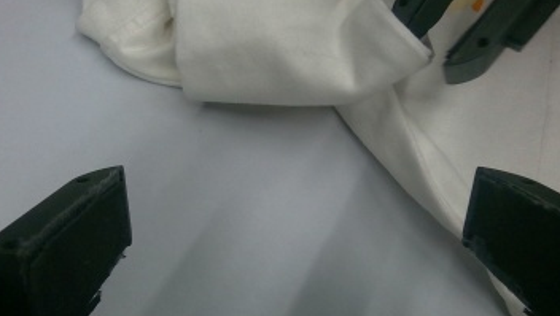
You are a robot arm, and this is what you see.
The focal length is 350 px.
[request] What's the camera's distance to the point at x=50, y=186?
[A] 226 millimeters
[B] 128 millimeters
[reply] B
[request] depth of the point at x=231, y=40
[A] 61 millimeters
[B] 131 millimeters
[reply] B
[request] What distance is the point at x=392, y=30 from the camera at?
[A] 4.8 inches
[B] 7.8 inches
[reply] A
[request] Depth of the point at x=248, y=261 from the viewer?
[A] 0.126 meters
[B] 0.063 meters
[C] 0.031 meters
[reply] A
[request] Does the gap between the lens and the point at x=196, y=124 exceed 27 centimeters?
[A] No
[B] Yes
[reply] A
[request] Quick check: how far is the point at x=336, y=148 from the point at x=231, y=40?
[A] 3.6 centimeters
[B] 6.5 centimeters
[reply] B
